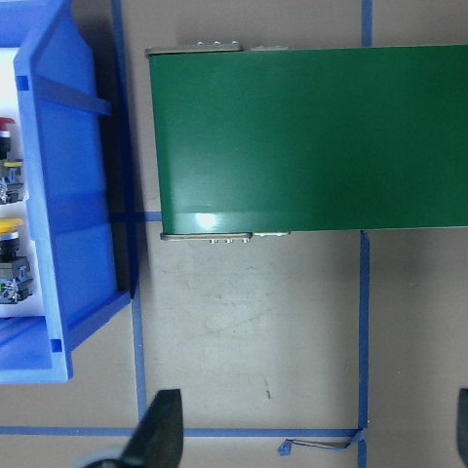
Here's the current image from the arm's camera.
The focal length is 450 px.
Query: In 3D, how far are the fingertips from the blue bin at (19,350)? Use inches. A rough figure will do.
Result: Approximately 13 in.
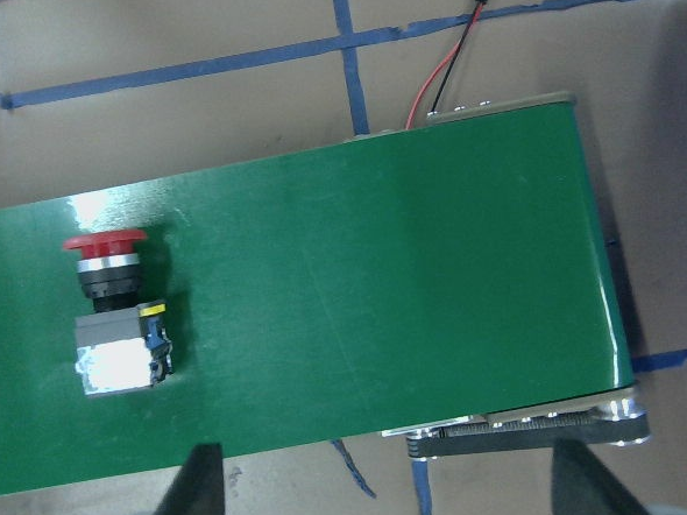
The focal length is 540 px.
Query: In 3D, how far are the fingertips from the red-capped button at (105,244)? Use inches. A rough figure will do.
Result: Approximately 7 in.
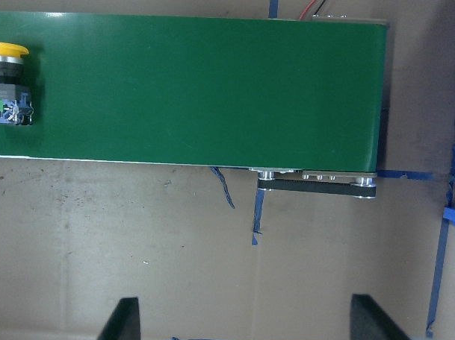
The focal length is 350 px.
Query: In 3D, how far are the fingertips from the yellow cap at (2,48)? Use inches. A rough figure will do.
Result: Approximately 14 in.
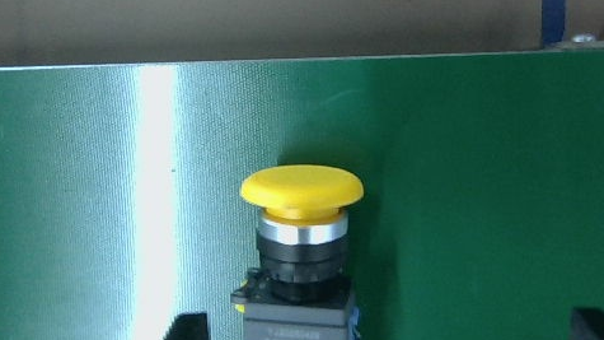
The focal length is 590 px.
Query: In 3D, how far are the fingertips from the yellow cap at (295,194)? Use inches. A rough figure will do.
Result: Approximately 2 in.
